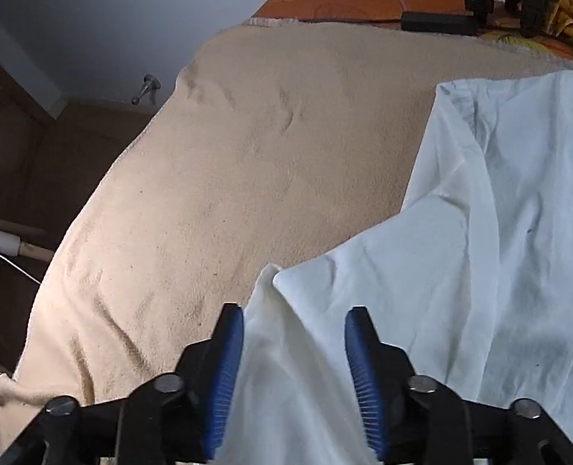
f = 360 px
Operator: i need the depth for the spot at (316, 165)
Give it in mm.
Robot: Approx. 225 mm.
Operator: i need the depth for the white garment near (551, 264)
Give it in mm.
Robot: Approx. 143 mm.
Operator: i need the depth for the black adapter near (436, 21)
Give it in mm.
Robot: Approx. 247 mm.
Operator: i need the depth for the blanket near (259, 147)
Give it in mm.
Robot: Approx. 248 mm.
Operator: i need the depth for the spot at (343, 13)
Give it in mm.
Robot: Approx. 304 mm.
